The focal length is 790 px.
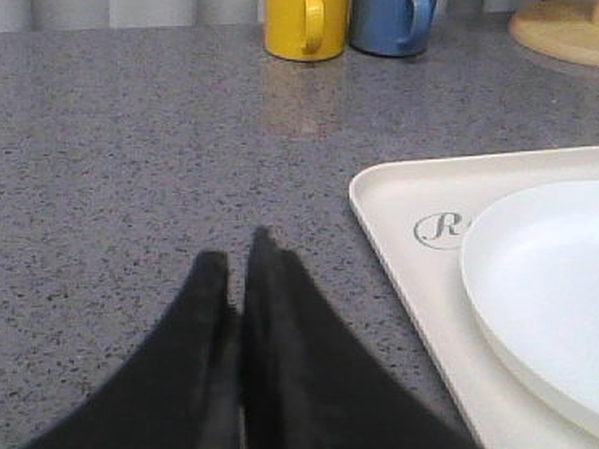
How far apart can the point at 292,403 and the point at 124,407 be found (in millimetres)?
17

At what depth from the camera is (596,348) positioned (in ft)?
1.148

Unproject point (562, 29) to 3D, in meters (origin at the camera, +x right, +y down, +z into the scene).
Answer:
(0.222, -0.165, 0.671)

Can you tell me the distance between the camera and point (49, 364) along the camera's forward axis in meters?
0.328

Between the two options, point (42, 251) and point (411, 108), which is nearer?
point (42, 251)

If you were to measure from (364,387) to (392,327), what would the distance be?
280mm

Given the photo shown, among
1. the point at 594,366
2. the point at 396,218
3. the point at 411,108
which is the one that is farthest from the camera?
the point at 411,108

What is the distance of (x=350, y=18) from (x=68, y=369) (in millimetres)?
411

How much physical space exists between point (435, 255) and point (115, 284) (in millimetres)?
157

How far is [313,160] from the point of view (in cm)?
48.5

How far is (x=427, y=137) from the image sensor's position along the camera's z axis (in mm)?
519

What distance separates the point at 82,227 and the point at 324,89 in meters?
0.237

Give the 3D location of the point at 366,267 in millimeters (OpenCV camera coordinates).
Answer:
(32, 21, 394)

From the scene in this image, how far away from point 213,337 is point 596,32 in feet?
2.136

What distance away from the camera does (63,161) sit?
0.470 meters

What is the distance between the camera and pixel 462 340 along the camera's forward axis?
35.2cm

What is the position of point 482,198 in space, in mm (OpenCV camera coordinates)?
(102, -15, 450)

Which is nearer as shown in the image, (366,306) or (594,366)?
(594,366)

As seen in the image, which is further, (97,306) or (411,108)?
(411,108)

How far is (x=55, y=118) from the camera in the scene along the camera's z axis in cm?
52.1

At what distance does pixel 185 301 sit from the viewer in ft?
0.344

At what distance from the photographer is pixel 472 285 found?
14.12 inches

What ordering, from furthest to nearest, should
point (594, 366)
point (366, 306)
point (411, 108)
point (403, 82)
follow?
point (403, 82)
point (411, 108)
point (366, 306)
point (594, 366)
